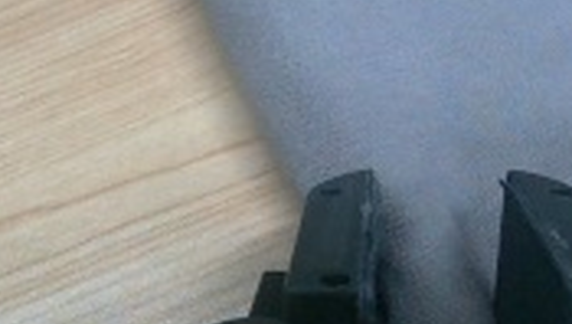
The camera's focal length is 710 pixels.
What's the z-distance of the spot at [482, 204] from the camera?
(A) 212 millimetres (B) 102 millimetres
B
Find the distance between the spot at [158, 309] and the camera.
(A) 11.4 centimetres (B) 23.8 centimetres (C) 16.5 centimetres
A
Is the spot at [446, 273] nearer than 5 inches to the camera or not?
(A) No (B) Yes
B
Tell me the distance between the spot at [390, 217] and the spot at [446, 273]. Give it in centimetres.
1.2 centimetres
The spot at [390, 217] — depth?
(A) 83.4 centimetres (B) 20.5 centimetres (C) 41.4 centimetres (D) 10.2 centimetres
D
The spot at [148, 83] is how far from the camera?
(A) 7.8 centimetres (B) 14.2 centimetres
B
